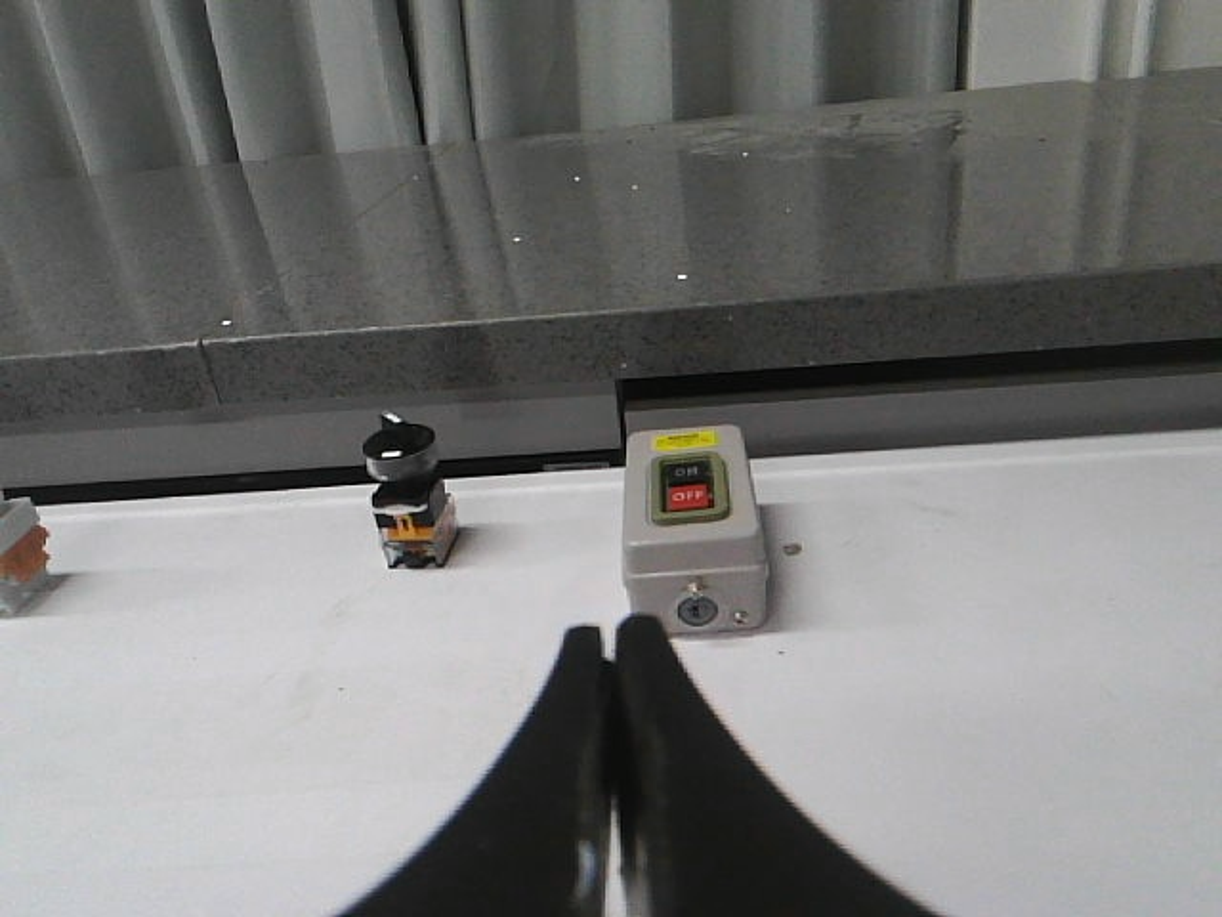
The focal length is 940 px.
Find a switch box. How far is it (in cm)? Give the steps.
Location: (694, 533)
Endpoints: (622, 535), (761, 526)
Size in the image = sqrt((761 - 622)**2 + (535 - 526)**2) = 139 px
True size ~ 5.6 cm
Distance = focal length * true size / size in the image = 940 * 5.6 / 139 = 37.9 cm
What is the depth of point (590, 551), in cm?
46.4
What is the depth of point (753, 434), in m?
0.527
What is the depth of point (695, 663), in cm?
38.1
